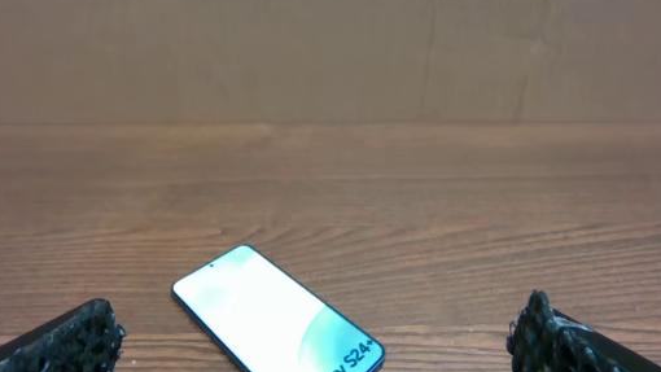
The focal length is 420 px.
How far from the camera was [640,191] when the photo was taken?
0.47m

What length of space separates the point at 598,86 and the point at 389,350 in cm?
54.6

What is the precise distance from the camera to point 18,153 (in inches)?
20.61

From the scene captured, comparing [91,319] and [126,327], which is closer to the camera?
[91,319]

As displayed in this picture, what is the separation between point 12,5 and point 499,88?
2.186ft

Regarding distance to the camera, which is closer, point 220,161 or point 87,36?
point 220,161

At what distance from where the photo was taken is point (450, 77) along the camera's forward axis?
600 millimetres

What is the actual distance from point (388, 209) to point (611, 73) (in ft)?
1.42

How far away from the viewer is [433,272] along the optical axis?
1.159 ft

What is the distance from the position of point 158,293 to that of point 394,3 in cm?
44.6

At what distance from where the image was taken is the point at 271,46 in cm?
56.4

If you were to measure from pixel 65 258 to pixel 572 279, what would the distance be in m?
0.43

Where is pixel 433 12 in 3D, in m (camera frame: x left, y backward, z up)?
(-0.136, -0.553, 0.231)

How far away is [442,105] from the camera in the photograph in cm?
62.1

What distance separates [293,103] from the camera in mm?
607

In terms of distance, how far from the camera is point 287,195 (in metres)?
0.45

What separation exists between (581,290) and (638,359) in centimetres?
31.3

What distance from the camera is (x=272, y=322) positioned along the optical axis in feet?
0.97

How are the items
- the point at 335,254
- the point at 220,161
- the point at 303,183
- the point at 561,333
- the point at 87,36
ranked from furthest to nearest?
the point at 87,36, the point at 220,161, the point at 303,183, the point at 335,254, the point at 561,333

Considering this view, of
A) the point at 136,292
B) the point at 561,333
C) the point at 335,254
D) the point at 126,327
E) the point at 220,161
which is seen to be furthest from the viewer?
the point at 220,161

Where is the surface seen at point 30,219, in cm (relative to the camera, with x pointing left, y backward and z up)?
(29.5, -40.7, -3.3)

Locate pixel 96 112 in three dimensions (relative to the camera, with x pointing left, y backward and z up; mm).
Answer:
(339, -599, 107)
